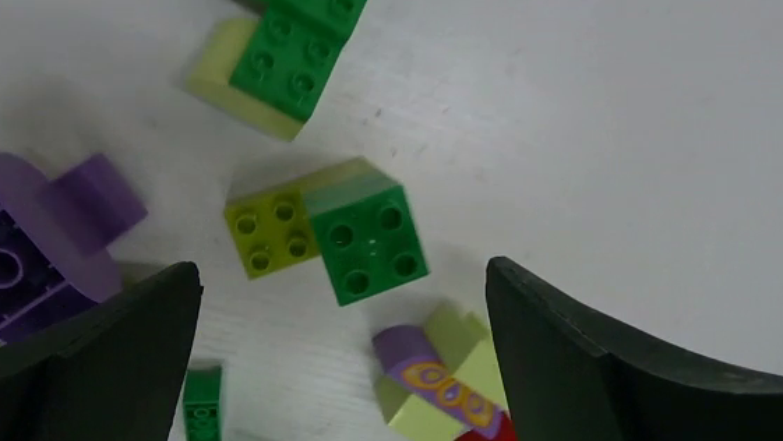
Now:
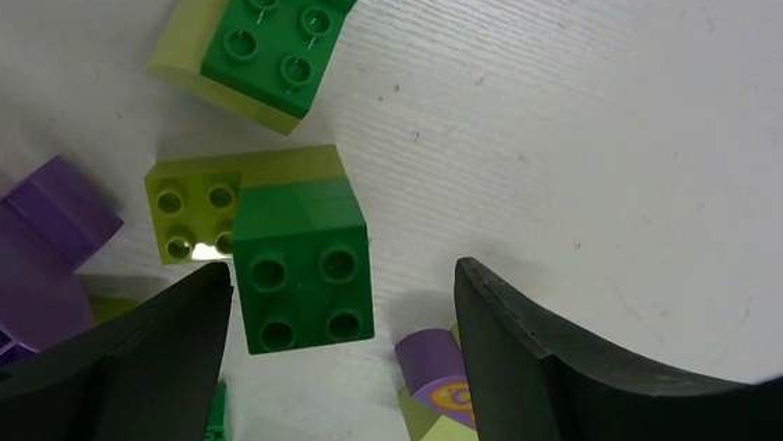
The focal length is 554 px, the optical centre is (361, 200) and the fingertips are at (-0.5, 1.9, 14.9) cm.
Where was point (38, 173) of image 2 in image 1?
[85, 165]
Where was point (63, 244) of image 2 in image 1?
[102, 222]
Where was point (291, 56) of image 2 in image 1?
[299, 73]
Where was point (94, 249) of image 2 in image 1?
[125, 229]
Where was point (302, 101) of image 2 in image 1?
[305, 107]
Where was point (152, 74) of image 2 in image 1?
[187, 90]
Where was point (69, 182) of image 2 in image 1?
[108, 175]
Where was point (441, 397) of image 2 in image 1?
[411, 375]
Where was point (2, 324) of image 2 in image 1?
[58, 267]
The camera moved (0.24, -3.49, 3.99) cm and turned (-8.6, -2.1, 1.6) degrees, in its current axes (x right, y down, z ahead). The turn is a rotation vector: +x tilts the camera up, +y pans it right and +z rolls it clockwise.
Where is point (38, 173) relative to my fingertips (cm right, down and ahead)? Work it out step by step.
In image 1: (85, 165)
Lens distortion: small
With the camera's turn undone = (85, 165) rotated by (8.6, 2.1, -1.6) degrees = (103, 89)
Parallax in y = 89 - 173 = -84 px
Pixels from centre = 89 - 200 = -111 px
Depth = (focal length × move down - pixels from centre × move ahead) / parallax = (554 × (-3.49) - (-111) × 3.99) / (-84) = (-1933.46 - (-442.89)) / (-84) = -1490.57 / (-84) = 17.7 cm
Right of the camera ≈ -10.5 cm
Down from the camera ≈ -0.9 cm
From the fingertips = (right, down, depth) - fingertips = (-10.5, -0.9, 17.7) - (-0.5, 1.9, 14.9) = (-10.0, -2.8, 2.8) cm
Would closing now pinch that exact spot? no
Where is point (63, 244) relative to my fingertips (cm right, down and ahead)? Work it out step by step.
In image 1: (102, 222)
Lens distortion: small
With the camera's turn undone = (102, 222) rotated by (8.6, 2.1, -1.6) degrees = (125, 146)
Parallax in y = 146 - 244 = -98 px
Pixels from centre = 146 - 200 = -54 px
Depth = (focal length × move down - pixels from centre × move ahead) / parallax = (554 × (-3.49) - (-54) × 3.99) / (-98) = (-1933.46 - (-215.46)) / (-98) = -1718 / (-98) = 17.5 cm
Right of the camera = (x - centre x) × depth / focal length = (63 - 361) × 17.5 / 554 = -9.4 cm
Down from the camera = (y - centre y) × depth / focal length = (244 - 200) × 17.5 / 554 = 1.4 cm
From the fingertips = (right, down, depth) - fingertips = (-9.4, 1.4, 17.5) - (-0.5, 1.9, 14.9) = (-8.9, -0.5, 2.6) cm
Would closing now pinch that exact spot? no
